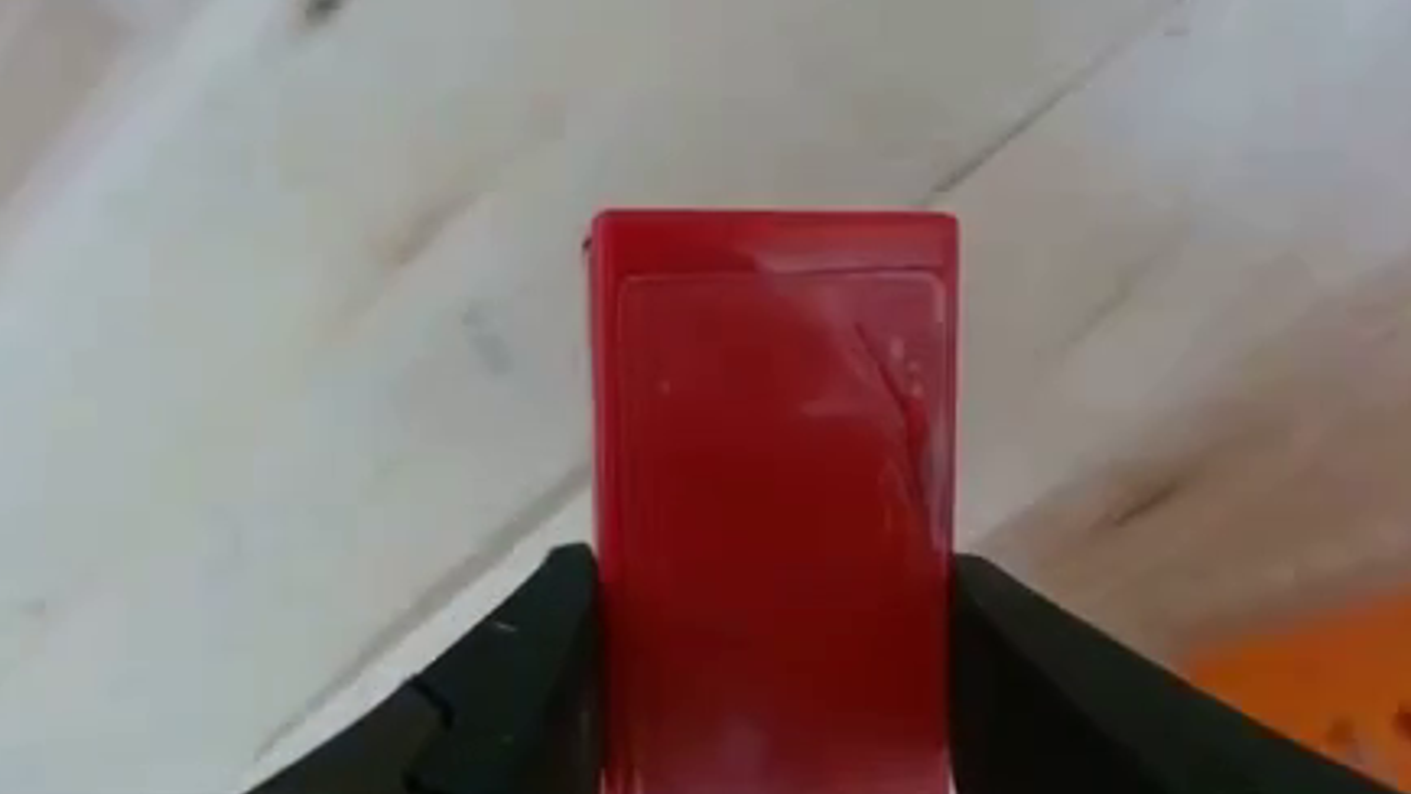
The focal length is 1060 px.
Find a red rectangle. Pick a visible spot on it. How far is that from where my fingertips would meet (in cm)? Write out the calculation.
Where the fingertips would meet: at (772, 602), depth ≈ 10.9 cm
Red rectangle: at (775, 317), depth ≈ 9.4 cm
Ahead = object depth - fingertip depth = 9.4 - 10.9 = -1.5 cm
Right of the fingertips ≈ -0.1 cm
Down from the fingertips ≈ -2.8 cm
Total distance = sqrt(ahead^2 + right^2 + down^2) = sqrt((-1.5)^2 + (-0.1)^2 + (-2.8)^2) = 3.2 cm
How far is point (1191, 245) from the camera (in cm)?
14.0
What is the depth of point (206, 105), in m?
0.157
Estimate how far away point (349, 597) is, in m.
0.182
